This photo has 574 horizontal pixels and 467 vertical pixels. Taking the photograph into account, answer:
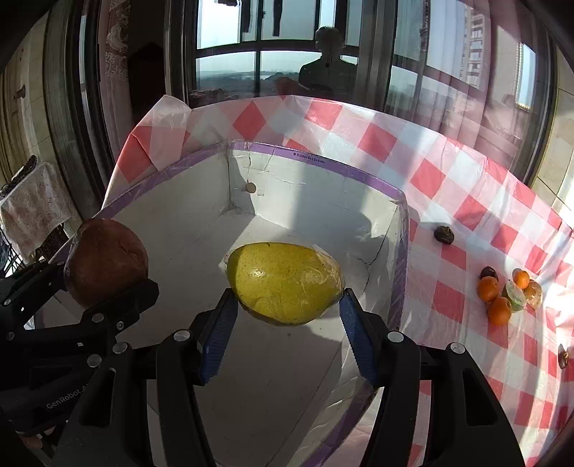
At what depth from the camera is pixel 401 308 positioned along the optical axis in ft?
0.36

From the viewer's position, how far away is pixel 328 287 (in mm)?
101

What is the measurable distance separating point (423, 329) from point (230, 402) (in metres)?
0.23

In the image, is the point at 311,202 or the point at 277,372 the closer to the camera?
the point at 277,372

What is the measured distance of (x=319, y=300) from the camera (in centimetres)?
10.0

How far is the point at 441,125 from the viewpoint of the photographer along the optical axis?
1.544ft

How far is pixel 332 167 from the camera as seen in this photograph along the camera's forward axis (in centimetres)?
24.4

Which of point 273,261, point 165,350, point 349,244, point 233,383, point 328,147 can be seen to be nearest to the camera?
point 165,350

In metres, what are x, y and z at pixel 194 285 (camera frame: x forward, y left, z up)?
(0.250, 0.114, -0.056)

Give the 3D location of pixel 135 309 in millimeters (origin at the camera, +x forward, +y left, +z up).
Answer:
(94, 81, -38)

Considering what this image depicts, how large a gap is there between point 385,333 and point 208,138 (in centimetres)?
29.1

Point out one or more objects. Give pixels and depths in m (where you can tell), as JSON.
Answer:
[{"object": "red-and-white checked tablecloth", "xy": [448, 201], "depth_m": 0.321}, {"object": "window", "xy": [250, 56]}, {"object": "yellow pear", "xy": [283, 281], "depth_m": 0.094}]

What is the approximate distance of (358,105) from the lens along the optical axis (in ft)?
1.24

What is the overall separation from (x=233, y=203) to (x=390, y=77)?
0.41 metres

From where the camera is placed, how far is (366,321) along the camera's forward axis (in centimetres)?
8.4

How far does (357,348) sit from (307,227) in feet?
0.77

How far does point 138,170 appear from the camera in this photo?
0.20 metres

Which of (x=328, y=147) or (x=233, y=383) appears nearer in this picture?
(x=233, y=383)
